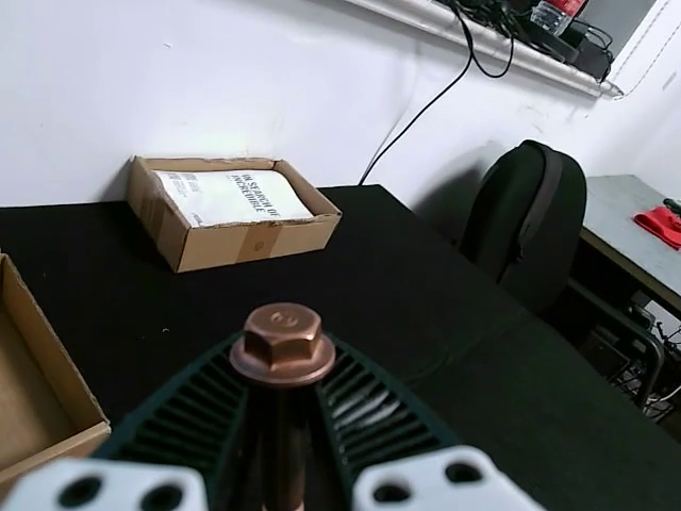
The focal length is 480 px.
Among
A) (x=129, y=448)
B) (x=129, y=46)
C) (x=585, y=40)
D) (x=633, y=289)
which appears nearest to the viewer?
(x=129, y=448)

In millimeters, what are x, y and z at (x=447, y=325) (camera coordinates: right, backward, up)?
(116, -528, -76)

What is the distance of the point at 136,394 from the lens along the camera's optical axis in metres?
0.32

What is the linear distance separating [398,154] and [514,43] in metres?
0.22

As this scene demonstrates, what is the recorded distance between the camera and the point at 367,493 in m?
0.07

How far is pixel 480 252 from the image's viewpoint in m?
0.82

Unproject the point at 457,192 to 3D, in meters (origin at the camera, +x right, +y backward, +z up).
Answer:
(0.230, -0.957, 0.127)

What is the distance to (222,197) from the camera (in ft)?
1.54

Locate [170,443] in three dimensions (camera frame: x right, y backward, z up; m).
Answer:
(-0.029, -0.083, -0.032)

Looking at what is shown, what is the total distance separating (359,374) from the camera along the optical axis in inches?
3.98

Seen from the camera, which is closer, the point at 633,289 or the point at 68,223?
the point at 68,223

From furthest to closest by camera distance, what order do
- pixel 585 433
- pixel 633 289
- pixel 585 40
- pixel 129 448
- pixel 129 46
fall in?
pixel 633 289
pixel 585 40
pixel 585 433
pixel 129 46
pixel 129 448

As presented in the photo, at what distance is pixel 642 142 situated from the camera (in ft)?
5.35

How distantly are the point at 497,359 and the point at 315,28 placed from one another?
0.39 meters

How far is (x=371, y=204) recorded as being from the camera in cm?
69.7

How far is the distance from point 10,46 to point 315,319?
0.35m

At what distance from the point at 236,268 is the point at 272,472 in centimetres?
35.7

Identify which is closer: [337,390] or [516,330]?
[337,390]

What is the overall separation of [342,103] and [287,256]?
204 millimetres

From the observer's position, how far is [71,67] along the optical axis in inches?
14.18

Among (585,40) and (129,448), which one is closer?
(129,448)

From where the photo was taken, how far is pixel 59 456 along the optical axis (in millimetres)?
236

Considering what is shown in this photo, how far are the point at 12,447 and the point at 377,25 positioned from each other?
1.638ft
